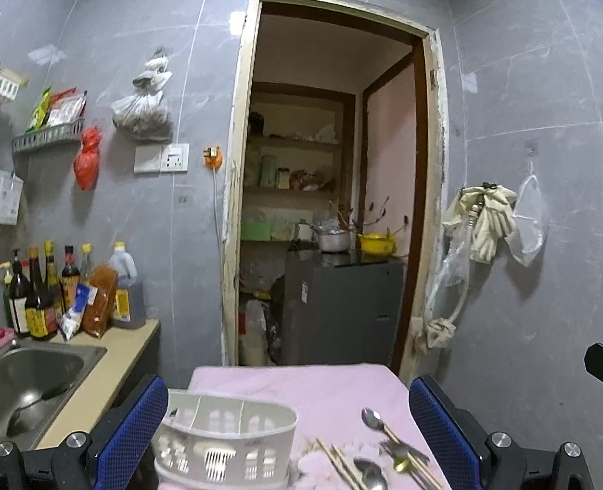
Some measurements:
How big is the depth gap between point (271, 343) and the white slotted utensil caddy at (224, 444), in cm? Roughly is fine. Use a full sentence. Seen from the camera, point (271, 343) lies further off than the white slotted utensil caddy at (224, 444) by about 168 cm.
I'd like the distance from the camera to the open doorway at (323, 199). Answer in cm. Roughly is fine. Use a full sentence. The camera depth at the open doorway at (323, 199) is 233 cm.
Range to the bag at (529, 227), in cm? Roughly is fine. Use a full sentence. The camera depth at the bag at (529, 227) is 63 cm.
